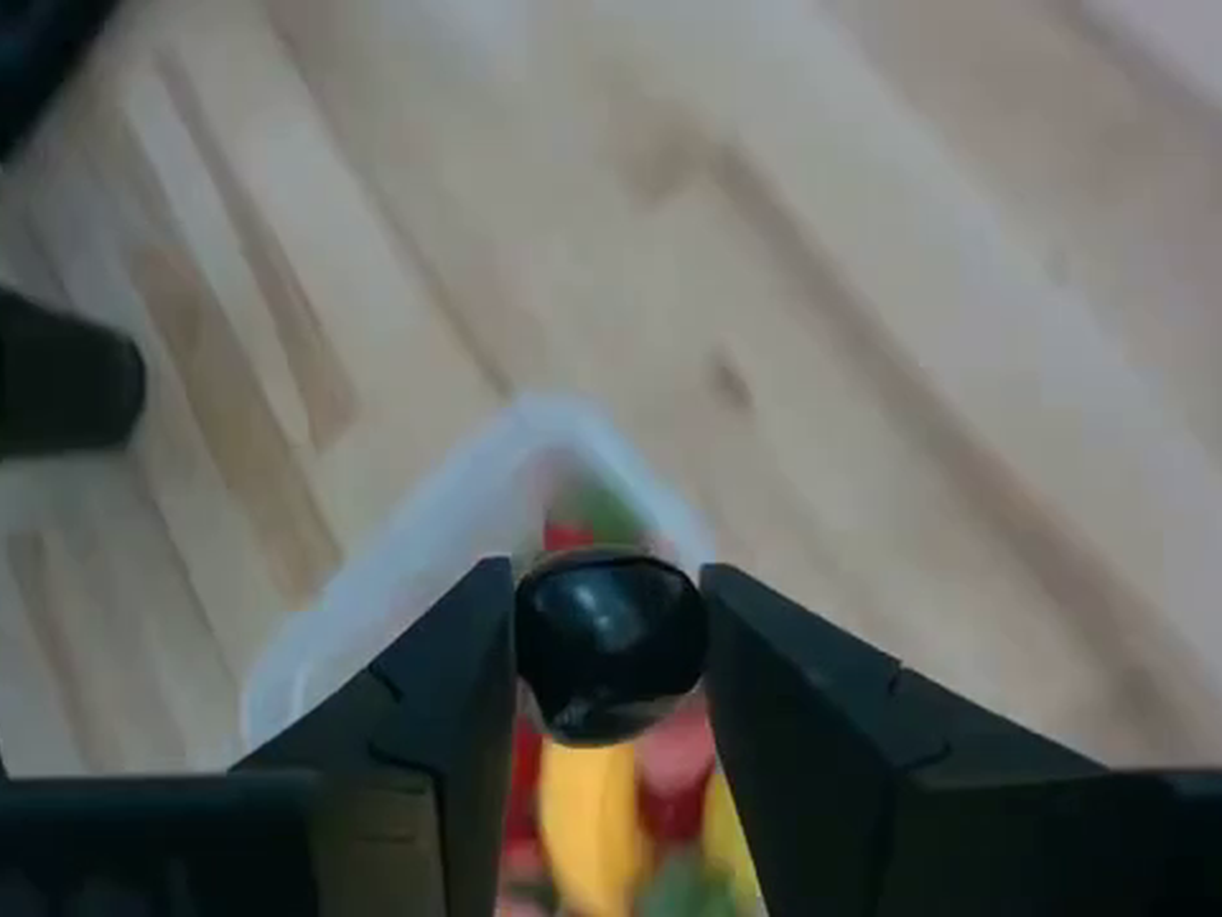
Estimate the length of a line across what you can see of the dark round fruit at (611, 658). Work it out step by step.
Real span: about 2.3 cm
Opposite edges: (611, 551), (611, 742)
Apparent span = 742 - 551 = 191 px
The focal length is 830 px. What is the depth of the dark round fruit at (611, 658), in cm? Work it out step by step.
Depth = focal length * real span / apparent span = 830 * 2.3 / 191 = 10.0 cm
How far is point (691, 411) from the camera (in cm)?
29.3
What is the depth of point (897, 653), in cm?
25.3
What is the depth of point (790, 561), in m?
0.272
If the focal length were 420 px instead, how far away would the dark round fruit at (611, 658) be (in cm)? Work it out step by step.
Depth = focal length * real span / apparent span = 420 * 2.3 / 191 = 5.1 cm
